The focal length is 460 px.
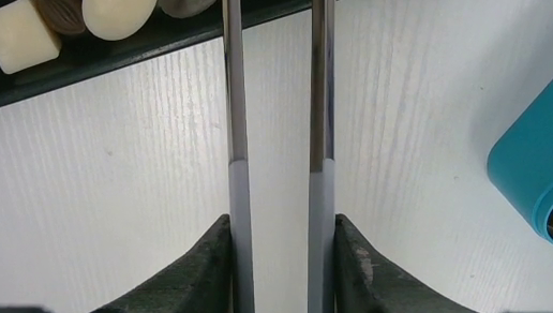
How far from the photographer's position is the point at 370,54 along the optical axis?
0.240m

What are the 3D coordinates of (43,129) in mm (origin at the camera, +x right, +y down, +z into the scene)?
(-123, -14, 248)

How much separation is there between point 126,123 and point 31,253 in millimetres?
110

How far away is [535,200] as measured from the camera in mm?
228

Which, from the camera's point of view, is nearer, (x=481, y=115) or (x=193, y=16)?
(x=193, y=16)

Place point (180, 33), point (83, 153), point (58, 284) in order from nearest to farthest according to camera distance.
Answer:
point (180, 33) → point (83, 153) → point (58, 284)

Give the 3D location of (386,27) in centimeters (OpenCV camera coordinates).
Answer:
(5.6, -6.5, 23.4)

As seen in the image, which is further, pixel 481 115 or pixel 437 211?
pixel 437 211

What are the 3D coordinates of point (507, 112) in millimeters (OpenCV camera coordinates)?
(133, -25, 261)

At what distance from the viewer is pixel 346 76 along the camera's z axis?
24.5cm

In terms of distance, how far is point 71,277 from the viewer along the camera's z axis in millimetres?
297

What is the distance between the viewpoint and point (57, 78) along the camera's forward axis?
0.212 m

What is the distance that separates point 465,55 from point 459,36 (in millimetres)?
11

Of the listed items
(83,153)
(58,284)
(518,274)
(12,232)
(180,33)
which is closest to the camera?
(180,33)

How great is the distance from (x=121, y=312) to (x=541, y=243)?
1.039 feet

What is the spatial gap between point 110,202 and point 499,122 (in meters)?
0.231

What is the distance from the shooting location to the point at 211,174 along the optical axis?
26.8 centimetres

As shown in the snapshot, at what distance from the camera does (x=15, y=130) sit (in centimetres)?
24.8

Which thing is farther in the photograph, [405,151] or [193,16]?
[405,151]

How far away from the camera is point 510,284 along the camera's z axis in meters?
0.328

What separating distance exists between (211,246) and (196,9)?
0.130 metres

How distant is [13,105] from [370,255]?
21.3cm

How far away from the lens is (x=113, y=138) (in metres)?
0.254
